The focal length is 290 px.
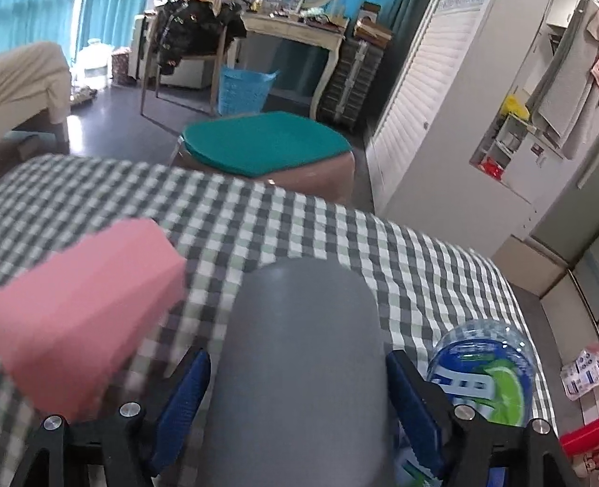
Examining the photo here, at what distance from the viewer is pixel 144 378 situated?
0.395ft

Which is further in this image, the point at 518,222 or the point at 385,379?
the point at 518,222

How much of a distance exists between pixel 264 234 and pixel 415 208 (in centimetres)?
104.0

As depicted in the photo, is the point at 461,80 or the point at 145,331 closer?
the point at 145,331

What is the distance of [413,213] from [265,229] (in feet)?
3.441

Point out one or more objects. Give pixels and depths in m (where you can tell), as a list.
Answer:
- water bottle (478, 374)
- pink cup (80, 322): 0.082 m
- grey cup (298, 384): 0.078 m

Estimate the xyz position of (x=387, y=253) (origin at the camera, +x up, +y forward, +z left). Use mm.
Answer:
(-8, 243, -76)

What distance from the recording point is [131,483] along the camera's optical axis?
0.038 metres

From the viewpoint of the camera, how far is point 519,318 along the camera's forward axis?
248 millimetres

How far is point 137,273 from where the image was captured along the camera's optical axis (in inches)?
4.39

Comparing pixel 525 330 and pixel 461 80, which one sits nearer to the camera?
pixel 525 330

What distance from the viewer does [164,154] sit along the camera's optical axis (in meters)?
1.240

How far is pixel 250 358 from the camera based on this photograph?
0.285ft

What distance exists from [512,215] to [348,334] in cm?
133.5

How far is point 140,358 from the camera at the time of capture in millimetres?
127

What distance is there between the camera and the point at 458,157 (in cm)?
94.3

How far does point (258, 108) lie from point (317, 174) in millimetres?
1516

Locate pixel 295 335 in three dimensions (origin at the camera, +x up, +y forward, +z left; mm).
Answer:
(-29, 90, 1)
